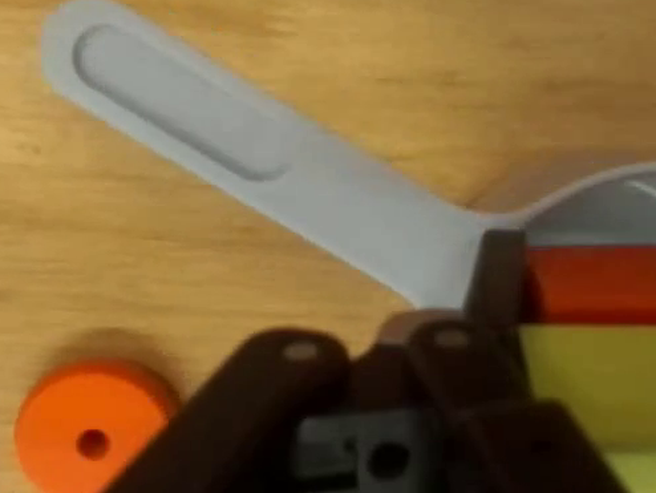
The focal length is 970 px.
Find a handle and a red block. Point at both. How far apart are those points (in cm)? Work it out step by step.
Handle: at (149, 85), depth: about 16.7 cm
Red block: at (591, 285), depth: about 16.0 cm
Gap across the image: about 8.2 cm
Depth gap = 16.7 - 16.0 = 0.7 cm
Distance = sqrt(gap across the image^2 + depth gap^2) = sqrt(8.2^2 + 0.7^2) = 8.2 cm
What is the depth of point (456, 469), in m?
0.10
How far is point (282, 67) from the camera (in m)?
0.22
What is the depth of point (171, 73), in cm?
16.7
